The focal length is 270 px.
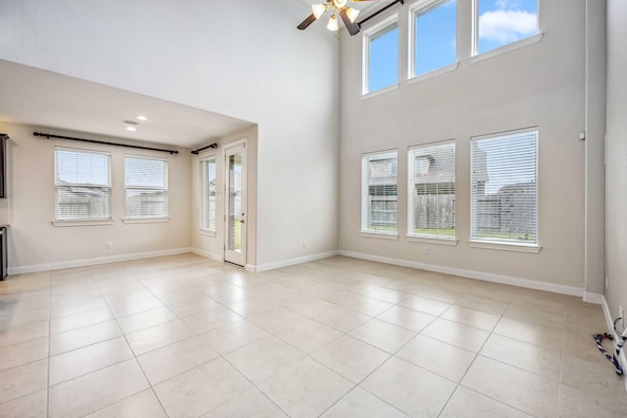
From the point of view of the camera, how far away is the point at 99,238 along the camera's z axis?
5538mm

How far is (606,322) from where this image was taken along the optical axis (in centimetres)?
272

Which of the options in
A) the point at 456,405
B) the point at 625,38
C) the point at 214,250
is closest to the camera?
the point at 456,405

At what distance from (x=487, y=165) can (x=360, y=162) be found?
245 cm

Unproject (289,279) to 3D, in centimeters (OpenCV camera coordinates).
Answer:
(-38, 115, 444)

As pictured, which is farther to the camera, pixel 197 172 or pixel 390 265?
pixel 197 172

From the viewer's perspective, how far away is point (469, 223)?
4.39 m

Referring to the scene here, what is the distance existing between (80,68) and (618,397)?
553 cm

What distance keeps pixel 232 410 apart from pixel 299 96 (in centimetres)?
513

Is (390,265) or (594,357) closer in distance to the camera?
(594,357)

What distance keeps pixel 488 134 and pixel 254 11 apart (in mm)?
4421

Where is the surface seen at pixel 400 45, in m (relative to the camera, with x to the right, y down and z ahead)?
(1.74, -3.25, 5.21)

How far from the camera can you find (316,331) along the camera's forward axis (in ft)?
8.66

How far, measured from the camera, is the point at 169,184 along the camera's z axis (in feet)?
21.4

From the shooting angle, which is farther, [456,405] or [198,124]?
[198,124]

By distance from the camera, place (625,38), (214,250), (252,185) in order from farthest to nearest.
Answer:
(214,250), (252,185), (625,38)

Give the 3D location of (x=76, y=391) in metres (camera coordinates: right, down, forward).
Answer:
(-1.58, 1.21, 1.85)

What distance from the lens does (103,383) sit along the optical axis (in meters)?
1.92

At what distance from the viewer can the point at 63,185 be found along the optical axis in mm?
5170

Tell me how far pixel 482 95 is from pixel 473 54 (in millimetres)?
756

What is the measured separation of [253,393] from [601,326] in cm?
338

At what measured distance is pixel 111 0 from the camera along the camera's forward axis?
126 inches

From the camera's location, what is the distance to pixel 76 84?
126 inches
